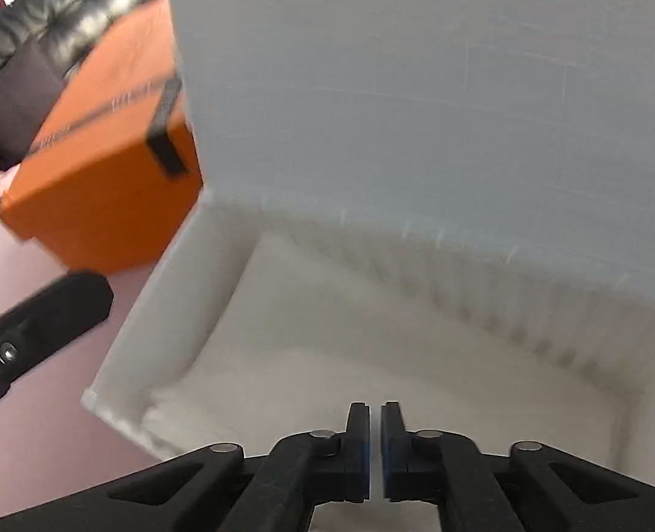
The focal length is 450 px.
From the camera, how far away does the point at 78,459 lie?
0.269 m

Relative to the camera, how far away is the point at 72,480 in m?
0.262

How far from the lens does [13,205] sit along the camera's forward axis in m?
0.273

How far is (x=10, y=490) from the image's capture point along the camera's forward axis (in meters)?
0.273

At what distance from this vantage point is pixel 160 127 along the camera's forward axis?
23.5 centimetres

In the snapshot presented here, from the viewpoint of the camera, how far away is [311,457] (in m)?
0.088

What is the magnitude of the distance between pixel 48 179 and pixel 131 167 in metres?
0.073

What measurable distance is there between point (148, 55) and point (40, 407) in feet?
0.966

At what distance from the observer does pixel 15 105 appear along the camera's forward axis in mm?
1232

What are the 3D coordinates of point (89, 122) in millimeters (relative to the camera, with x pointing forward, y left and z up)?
(288, 175, 107)

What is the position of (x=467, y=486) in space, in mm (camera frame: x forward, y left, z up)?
(68, -23, -37)

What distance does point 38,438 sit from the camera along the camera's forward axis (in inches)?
11.45

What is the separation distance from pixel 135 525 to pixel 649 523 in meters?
0.078

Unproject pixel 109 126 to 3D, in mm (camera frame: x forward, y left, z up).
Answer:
(268, 145, 94)

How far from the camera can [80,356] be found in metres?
0.316
